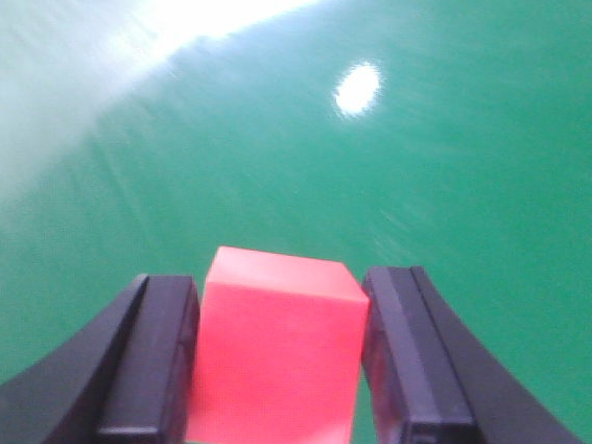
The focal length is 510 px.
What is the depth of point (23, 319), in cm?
33.4
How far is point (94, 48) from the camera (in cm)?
37.6
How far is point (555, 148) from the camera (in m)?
0.351
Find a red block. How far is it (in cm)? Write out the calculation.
Position in the image: (283, 318)
Edges: (198, 343), (358, 364)
Size in pixels = √((358 - 198)² + (364 - 343)²) = 161 px
Real size ≈ 3.4 cm
Distance from the camera = focal length · real size / size in pixels = 510 · 3.4 / 161 = 10.8 cm
